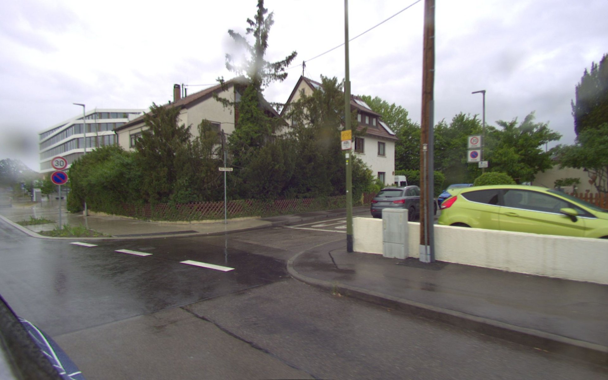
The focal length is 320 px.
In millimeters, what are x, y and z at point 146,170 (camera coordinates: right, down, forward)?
(-8101, -933, 16712)

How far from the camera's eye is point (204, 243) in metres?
13.9

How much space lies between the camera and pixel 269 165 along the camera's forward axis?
14.8 meters

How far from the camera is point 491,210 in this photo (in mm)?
6671

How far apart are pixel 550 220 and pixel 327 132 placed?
14974 mm

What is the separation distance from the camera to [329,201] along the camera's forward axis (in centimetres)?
1956

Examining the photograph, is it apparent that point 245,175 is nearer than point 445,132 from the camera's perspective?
Yes

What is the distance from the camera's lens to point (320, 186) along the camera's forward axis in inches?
738

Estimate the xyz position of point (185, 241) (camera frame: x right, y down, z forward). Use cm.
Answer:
(-506, 228, 1401)

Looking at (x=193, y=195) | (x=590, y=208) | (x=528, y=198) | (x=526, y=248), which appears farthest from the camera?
(x=193, y=195)

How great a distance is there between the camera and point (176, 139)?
45.6 feet

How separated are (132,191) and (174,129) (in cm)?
368

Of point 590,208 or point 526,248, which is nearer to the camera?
point 526,248

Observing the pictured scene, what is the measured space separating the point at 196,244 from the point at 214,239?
0.77 metres

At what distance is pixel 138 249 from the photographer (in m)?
15.9

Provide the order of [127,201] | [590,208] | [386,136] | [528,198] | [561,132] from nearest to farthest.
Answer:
[590,208] → [528,198] → [561,132] → [127,201] → [386,136]

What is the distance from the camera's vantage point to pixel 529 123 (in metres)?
15.6

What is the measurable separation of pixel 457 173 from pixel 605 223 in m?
37.9

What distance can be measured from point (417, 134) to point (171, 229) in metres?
36.3

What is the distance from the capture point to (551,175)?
54.2 ft

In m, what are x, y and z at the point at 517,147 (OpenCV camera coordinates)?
(10.78, -1.98, 15.62)

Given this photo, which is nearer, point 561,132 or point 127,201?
point 561,132

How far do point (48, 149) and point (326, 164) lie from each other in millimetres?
13421
